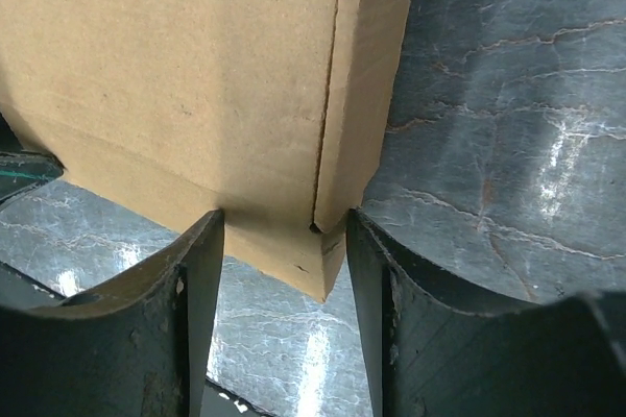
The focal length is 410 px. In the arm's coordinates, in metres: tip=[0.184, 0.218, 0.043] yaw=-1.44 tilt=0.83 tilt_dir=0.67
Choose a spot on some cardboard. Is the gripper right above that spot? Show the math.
Cardboard: pixel (200, 67)
Going straight down, the gripper lands at: (284, 221)
Error right in the picture ≈ -0.017 m
Error up in the picture ≈ 0.055 m
Picture right, in the arm's axes = (cos(yaw), sin(yaw)) = (cos(-1.44), sin(-1.44)) = (0.130, -0.991)
Picture up, in the arm's axes = (-sin(yaw), cos(yaw)) = (0.991, 0.130)
Move = error right * picture right + error up * picture up = -0.017 * (0.130, -0.991) + 0.055 * (0.991, 0.130) = (0.052, 0.024) m
New position = tip + move = (0.184, 0.218) + (0.052, 0.024) = (0.236, 0.242) m
Distance to move = sqrt(0.052^2 + 0.024^2) = 0.057 m
Lined up (within 0.02 m)? 0.057 >= 0.02, so no
